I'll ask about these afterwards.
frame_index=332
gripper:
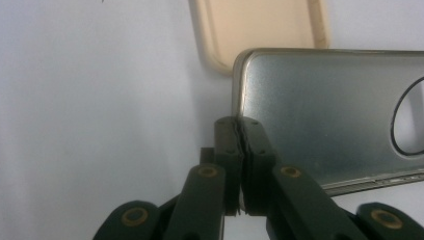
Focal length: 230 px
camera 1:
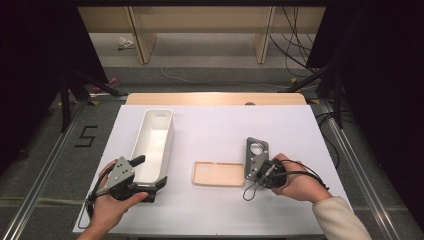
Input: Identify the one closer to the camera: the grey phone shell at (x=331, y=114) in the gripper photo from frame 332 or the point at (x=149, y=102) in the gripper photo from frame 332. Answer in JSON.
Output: {"value": "grey phone shell at (x=331, y=114) in the gripper photo from frame 332"}
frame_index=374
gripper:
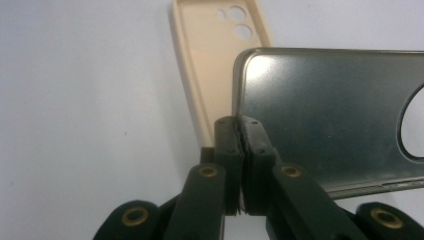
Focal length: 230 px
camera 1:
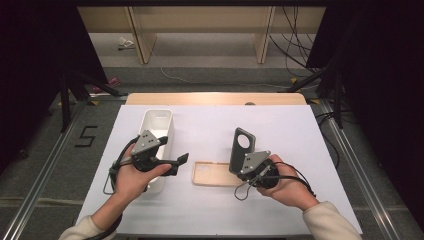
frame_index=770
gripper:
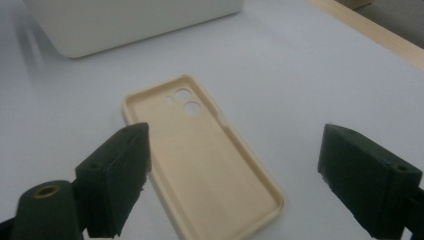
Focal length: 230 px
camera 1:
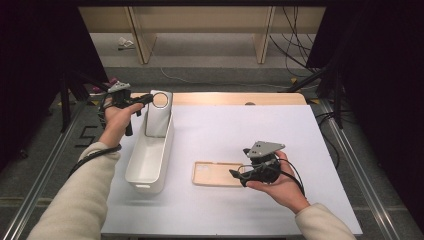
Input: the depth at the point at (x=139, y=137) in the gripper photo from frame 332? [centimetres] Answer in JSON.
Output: {"value_cm": 13.5}
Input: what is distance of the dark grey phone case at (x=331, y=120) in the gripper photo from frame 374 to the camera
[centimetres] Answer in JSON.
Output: {"value_cm": 10.0}
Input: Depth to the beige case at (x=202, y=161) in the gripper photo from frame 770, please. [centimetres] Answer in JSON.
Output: {"value_cm": 20.0}
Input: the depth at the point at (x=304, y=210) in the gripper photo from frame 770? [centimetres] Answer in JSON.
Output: {"value_cm": 18.0}
